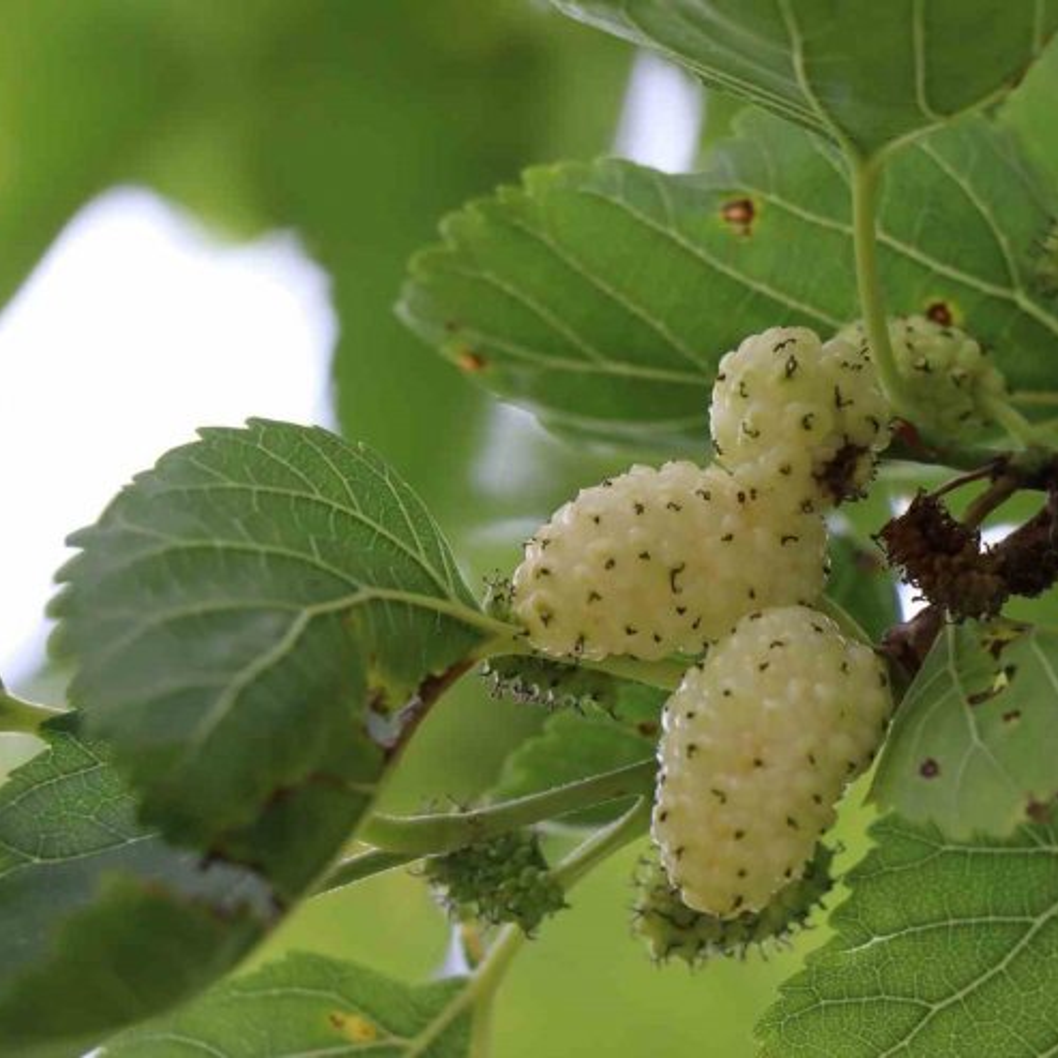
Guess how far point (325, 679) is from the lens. 201 millimeters
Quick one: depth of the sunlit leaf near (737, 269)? 279 millimeters
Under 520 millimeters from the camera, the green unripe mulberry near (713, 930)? yes
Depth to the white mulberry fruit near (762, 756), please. 210 millimeters
